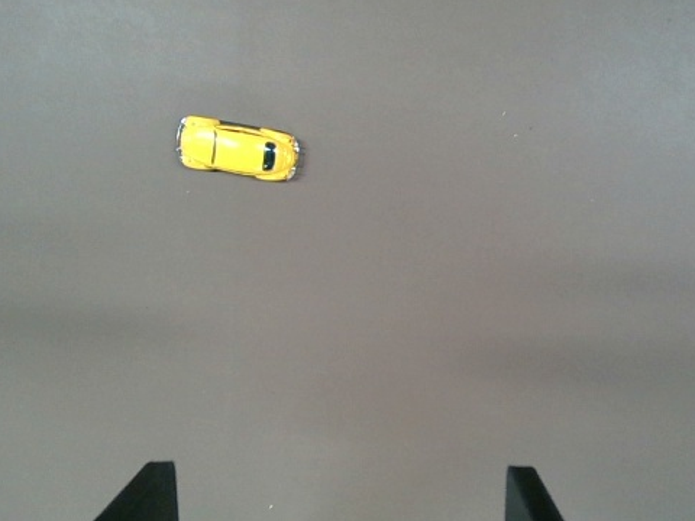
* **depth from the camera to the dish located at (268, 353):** No dish in this image
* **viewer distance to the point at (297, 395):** 0.601 m
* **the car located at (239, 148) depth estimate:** 0.507 m
